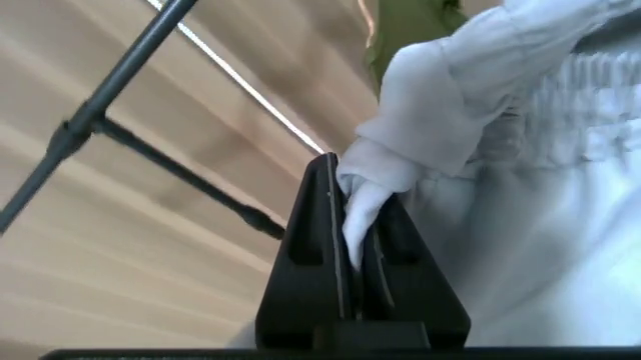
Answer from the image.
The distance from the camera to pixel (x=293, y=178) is 34.2 inches.
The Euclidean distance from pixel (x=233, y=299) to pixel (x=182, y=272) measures 9.4 inches.
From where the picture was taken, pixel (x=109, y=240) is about 33.5 inches away.
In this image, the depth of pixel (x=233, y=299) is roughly 45.3 inches.
